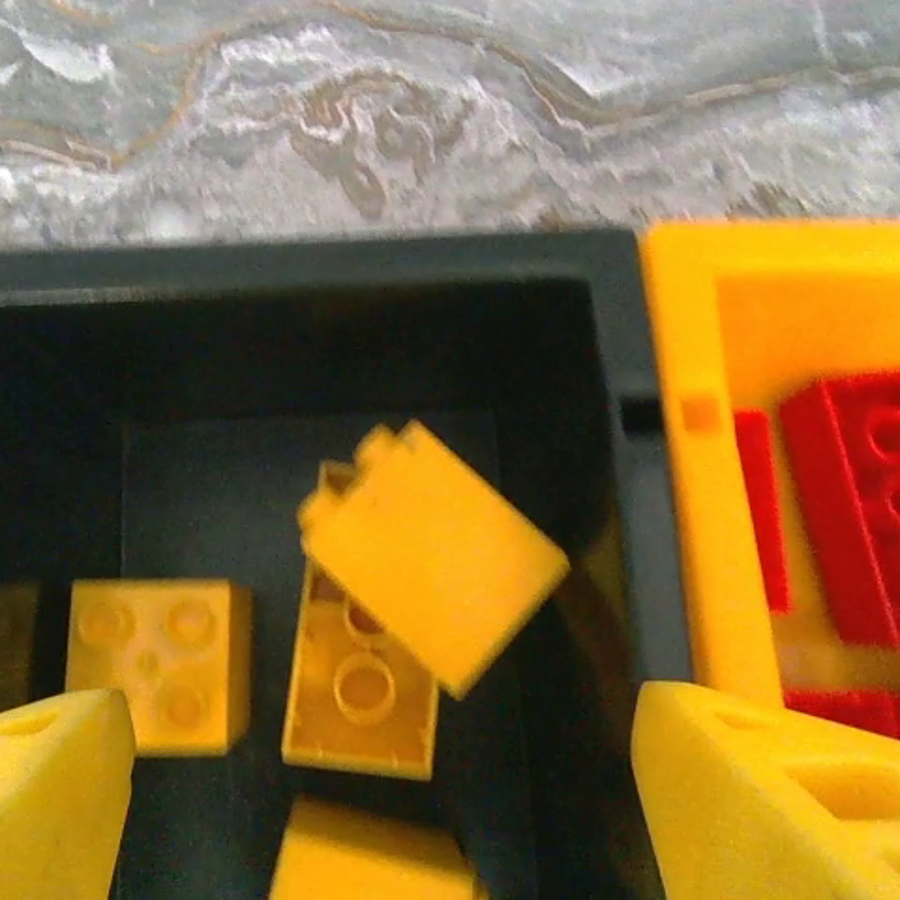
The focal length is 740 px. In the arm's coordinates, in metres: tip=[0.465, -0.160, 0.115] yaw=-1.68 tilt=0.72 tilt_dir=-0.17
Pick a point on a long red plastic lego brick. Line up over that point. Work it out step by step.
Long red plastic lego brick: pixel (754, 435)
Going straight down, the gripper lands at: (363, 700)
Offset right in the picture ≈ 0.093 m
Offset up in the picture ≈ 0.059 m
Picture right, in the arm's axes = (cos(yaw), sin(yaw)) = (cos(-1.68), sin(-1.68)) = (-0.109, -0.994)
Picture up, in the arm's axes = (-sin(yaw), cos(yaw)) = (0.994, -0.109)
Move = offset right × picture right + offset up × picture up = 0.093 × (-0.109, -0.994) + 0.059 × (0.994, -0.109) = (0.049, -0.099) m
Target = tip + move = (0.465, -0.160) + (0.049, -0.099) = (0.514, -0.259) m
Length of the move = √(0.049² + (-0.099)²) = 0.110 m
Lined up already (within 0.02 m)? 0.110 ≥ 0.02, so no
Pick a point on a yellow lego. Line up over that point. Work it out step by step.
Yellow lego: pixel (165, 642)
Going straight down, the gripper lands at: (363, 700)
Offset right in the picture ≈ -0.040 m
Offset up in the picture ≈ 0.012 m
Picture right, in the arm's axes = (cos(yaw), sin(yaw)) = (cos(-1.68), sin(-1.68)) = (-0.109, -0.994)
Picture up, in the arm's axes = (-sin(yaw), cos(yaw)) = (0.994, -0.109)
Move = offset right × picture right + offset up × picture up = -0.040 × (-0.109, -0.994) + 0.012 × (0.994, -0.109) = (0.016, 0.038) m
Target = tip + move = (0.465, -0.160) + (0.016, 0.038) = (0.481, -0.122) m
Length of the move = √(0.016² + 0.038²) = 0.041 m
Lined up already (within 0.02 m)? 0.041 ≥ 0.02, so no
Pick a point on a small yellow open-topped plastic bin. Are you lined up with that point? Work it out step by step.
Small yellow open-topped plastic bin: pixel (765, 308)
Going straight down, the gripper lands at: (363, 700)
Offset right in the picture ≈ 0.076 m
Offset up in the picture ≈ 0.073 m
Picture right, in the arm's axes = (cos(yaw), sin(yaw)) = (cos(-1.68), sin(-1.68)) = (-0.109, -0.994)
Picture up, in the arm's axes = (-sin(yaw), cos(yaw)) = (0.994, -0.109)
Move = offset right × picture right + offset up × picture up = 0.076 × (-0.109, -0.994) + 0.073 × (0.994, -0.109) = (0.064, -0.084) m
Target = tip + move = (0.465, -0.160) + (0.064, -0.084) = (0.529, -0.244) m
Length of the move = √(0.064² + (-0.084)²) = 0.106 m
Lined up (within 0.02 m)? 0.106 ≥ 0.02, so no
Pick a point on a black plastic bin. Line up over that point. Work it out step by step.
Black plastic bin: pixel (128, 413)
Going straight down, the gripper lands at: (363, 700)
Offset right in the picture ≈ -0.058 m
Offset up in the picture ≈ 0.066 m
Picture right, in the arm's axes = (cos(yaw), sin(yaw)) = (cos(-1.68), sin(-1.68)) = (-0.109, -0.994)
Picture up, in the arm's axes = (-sin(yaw), cos(yaw)) = (0.994, -0.109)
Move = offset right × picture right + offset up × picture up = -0.058 × (-0.109, -0.994) + 0.066 × (0.994, -0.109) = (0.072, 0.050) m
Target = tip + move = (0.465, -0.160) + (0.072, 0.050) = (0.537, -0.110) m
Length of the move = √(0.072² + 0.050²) = 0.088 m
Lined up already (within 0.02 m)? 0.088 ≥ 0.02, so no
